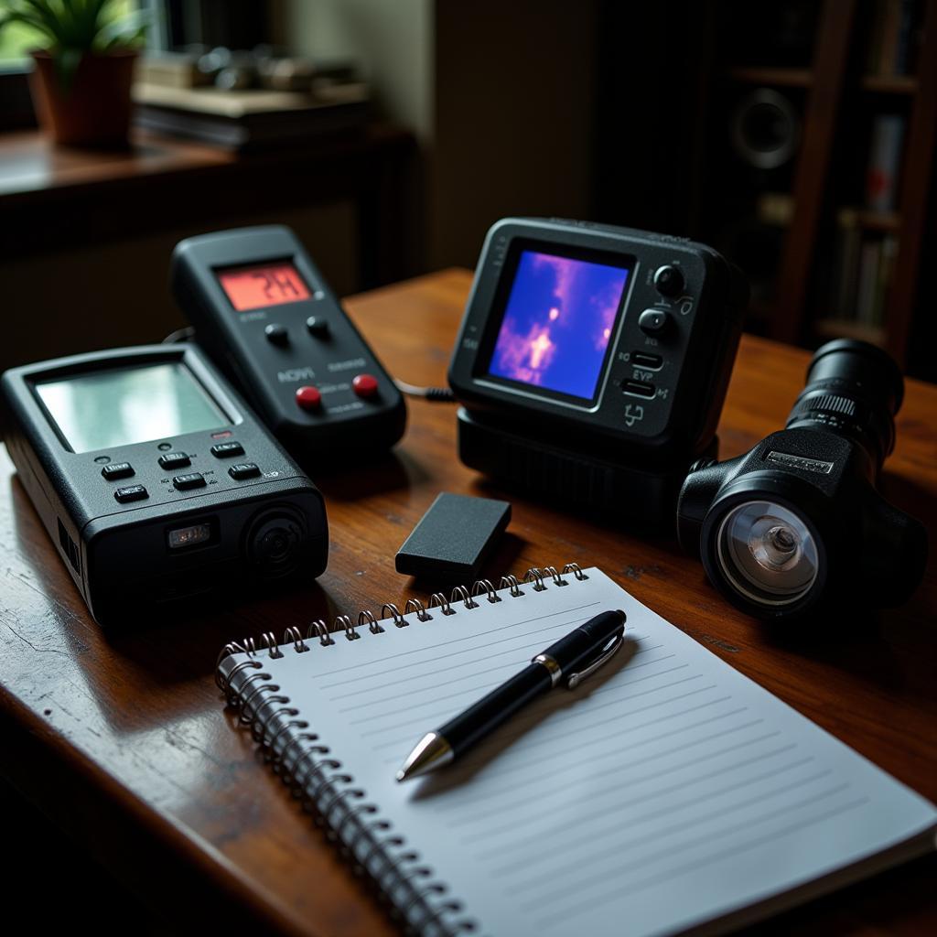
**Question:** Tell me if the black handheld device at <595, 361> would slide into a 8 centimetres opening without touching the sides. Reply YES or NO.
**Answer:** NO.

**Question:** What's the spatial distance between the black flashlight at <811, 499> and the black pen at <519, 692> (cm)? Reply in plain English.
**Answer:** Roughly 16.9 centimetres in a straight line.

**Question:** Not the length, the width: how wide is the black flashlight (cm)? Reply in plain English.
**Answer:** It's about 12.0 centimetres across.

